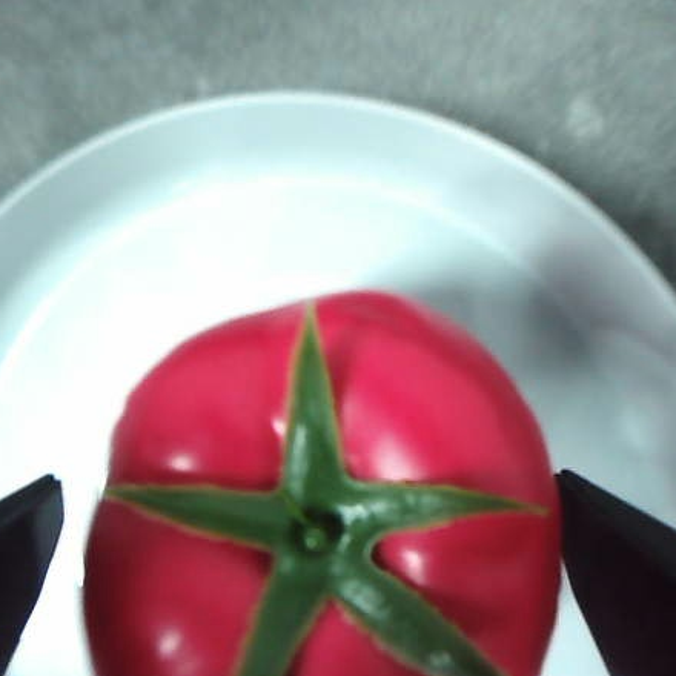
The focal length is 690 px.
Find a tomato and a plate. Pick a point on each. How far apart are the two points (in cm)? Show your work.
Tomato: pixel (328, 521), depth ≈ 8.9 cm
Plate: pixel (205, 214), depth ≈ 16.2 cm
Gap in the image plane ≈ 5.8 cm
Depth gap = 16.2 − 8.9 = 7.3 cm
Straight-line distance = √(gap in the image plane² + depth gap²) = √(5.8² + 7.3²) = 9.3 cm
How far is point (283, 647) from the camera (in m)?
0.084
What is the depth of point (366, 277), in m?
0.155
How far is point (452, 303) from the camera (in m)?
0.151
